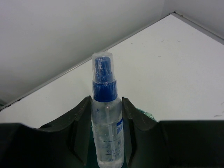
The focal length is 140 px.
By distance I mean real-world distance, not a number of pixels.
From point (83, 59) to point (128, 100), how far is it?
48.2cm

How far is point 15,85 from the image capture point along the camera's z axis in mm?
474

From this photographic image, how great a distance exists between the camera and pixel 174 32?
1.671 feet

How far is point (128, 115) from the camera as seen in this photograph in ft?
0.31

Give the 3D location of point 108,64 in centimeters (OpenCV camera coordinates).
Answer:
(-0.5, -1.7, 12.3)

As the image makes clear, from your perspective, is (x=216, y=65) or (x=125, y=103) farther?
(x=216, y=65)

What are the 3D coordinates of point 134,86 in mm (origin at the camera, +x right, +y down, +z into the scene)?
(60, 7, 399)

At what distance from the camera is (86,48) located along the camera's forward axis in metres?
0.55

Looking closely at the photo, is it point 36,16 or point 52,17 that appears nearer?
point 36,16

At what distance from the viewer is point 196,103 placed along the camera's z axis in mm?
357

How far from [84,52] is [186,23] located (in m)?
0.43

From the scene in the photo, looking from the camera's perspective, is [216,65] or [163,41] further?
[163,41]

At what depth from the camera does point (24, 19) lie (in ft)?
1.19

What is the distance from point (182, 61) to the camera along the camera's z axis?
17.14 inches

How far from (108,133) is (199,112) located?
301 millimetres

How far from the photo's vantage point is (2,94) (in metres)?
0.47
